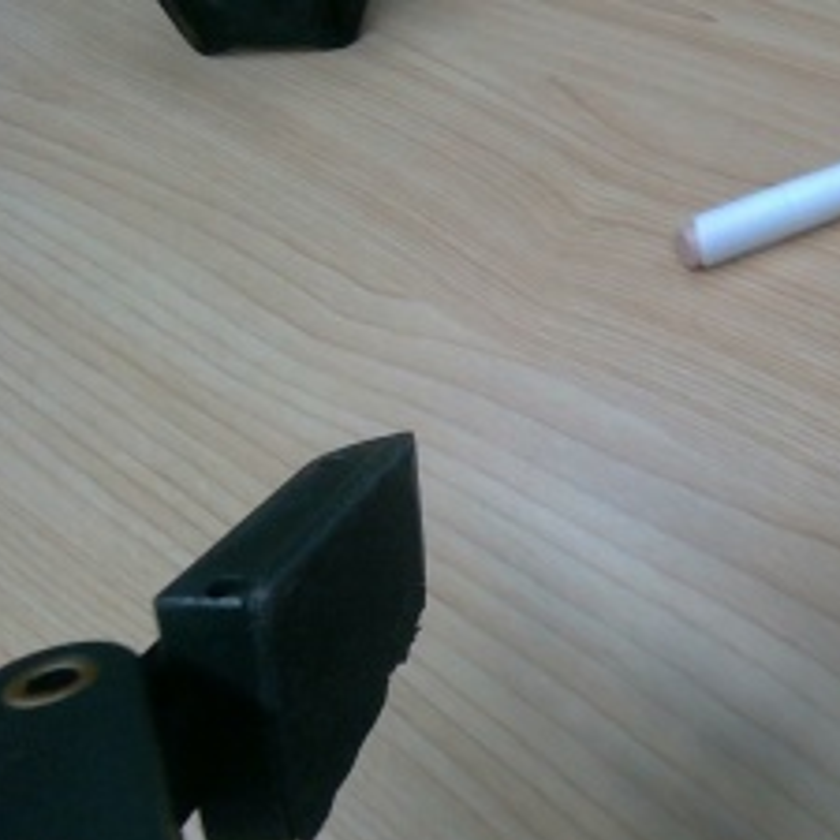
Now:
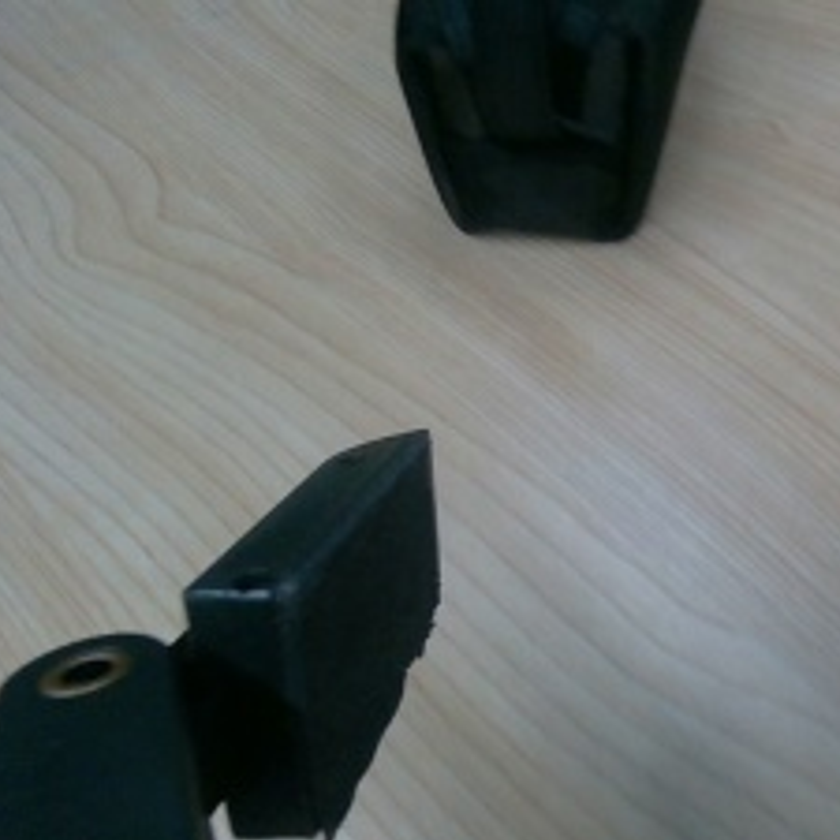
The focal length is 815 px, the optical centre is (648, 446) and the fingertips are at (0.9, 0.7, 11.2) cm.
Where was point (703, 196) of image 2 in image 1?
[417, 6]
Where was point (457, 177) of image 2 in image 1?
[188, 7]
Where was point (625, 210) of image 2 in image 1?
[337, 13]
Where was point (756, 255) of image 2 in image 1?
[463, 45]
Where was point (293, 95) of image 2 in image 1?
out of view
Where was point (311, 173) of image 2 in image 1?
[58, 22]
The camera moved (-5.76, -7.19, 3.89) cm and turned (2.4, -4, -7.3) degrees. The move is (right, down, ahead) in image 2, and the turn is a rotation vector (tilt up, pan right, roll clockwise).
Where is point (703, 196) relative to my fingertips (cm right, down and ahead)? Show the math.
In image 1: (417, 6)
Lens distortion: small
Without the rotation = (417, 6) rotated by (-2.4, 4, 7.3) degrees = (535, 34)
Disparity in x = 535 - 703 = -168 px
Pixels from centre = 535 - 648 = -113 px
Depth = (focal length * move right - pixels from centre * move ahead) / disparity = (815 * (-5.76) - (-113) * 3.89) / (-168) = (-4694.4 - (-439.57)) / (-168) = -4254.83 / (-168) = 25.3 cm
Right of the camera = (x - centre x) * depth / focal length = (703 - 648) * 25.3 / 815 = 1.7 cm
Down from the camera = (y - centre y) * depth / focal length = (196 - 446) * 25.3 / 815 = -7.8 cm
Offset = (right, down, depth) - fingertips = (1.7, -7.8, 25.3) - (0.9, 0.7, 11.2) = (0.8, -8.5, 14.1) cm
Between the fingers? no
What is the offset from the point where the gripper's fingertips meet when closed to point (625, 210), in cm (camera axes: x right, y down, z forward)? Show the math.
In image 1: (337, 13)
Lens distortion: small
Without the rotation = (337, 13) rotated by (-2.4, 4, 7.3) degrees = (459, 34)
Disparity in y = 34 - 210 = -176 px
Pixels from centre = 34 - 446 = -412 px
Depth = (focal length * move down - pixels from centre * move ahead) / disparity = (815 * (-7.19) - (-412) * 3.89) / (-176) = (-5859.85 - (-1602.68)) / (-176) = -4257.17 / (-176) = 24.2 cm
Right of the camera = (x - centre x) * depth / focal length = (625 - 648) * 24.2 / 815 = -0.7 cm
Down from the camera = (y - centre y) * depth / focal length = (210 - 446) * 24.2 / 815 = -7.0 cm
Offset = (right, down, depth) - fingertips = (-0.7, -7.0, 24.2) - (0.9, 0.7, 11.2) = (-1.6, -7.7, 13.0) cm
Between the fingers? no
